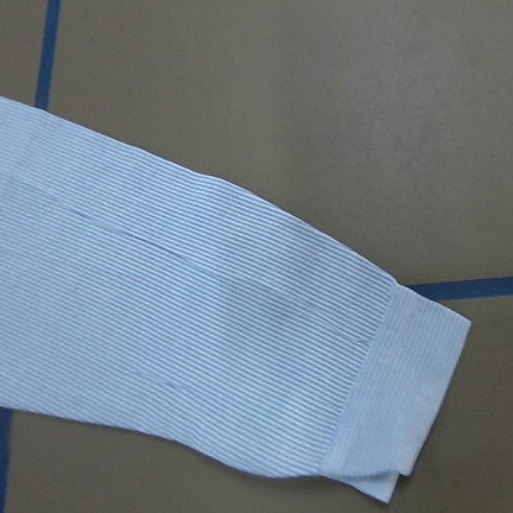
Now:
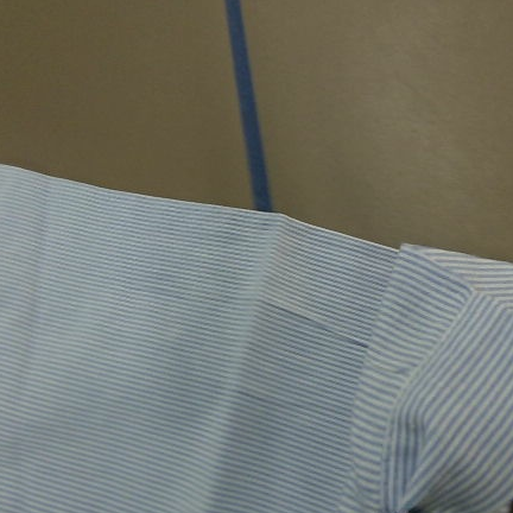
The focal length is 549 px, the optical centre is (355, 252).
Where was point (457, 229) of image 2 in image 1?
[171, 144]
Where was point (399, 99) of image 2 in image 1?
[160, 30]
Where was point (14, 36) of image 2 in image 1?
out of view
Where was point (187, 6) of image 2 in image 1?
out of view
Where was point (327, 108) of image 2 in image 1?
[102, 31]
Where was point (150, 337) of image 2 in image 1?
out of view
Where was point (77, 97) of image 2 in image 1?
out of view
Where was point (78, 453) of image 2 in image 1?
out of view
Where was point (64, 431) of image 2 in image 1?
out of view
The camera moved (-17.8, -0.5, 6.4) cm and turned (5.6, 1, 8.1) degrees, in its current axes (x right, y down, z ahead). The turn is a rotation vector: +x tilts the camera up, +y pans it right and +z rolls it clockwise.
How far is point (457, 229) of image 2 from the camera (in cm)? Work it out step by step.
In image 1: (171, 144)
Lens distortion: small
With the camera's turn undone = (171, 144) rotated by (-5.6, -1, -8.1) degrees = (153, 226)
Disparity in x = 153 - 457 = -304 px
Pixels from centre = 153 - 355 = -202 px
Depth = (focal length · move right - pixels from centre · move ahead) / disparity = (549 · (-17.8) - (-202) · 6.4) / (-304) = (-9772.2 - (-1292.8)) / (-304) = -8479.4 / (-304) = 27.9 cm
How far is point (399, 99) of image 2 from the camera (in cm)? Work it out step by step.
In image 1: (160, 30)
Lens distortion: small
With the camera's turn undone = (160, 30) rotated by (-5.6, -1, -8.1) degrees = (130, 118)
Disparity in x = 130 - 399 = -269 px
Pixels from centre = 130 - 355 = -225 px
Depth = (focal length · move right - pixels from centre · move ahead) / disparity = (549 · (-17.8) - (-225) · 6.4) / (-269) = (-9772.2 - (-1440)) / (-269) = -8332.2 / (-269) = 31.0 cm
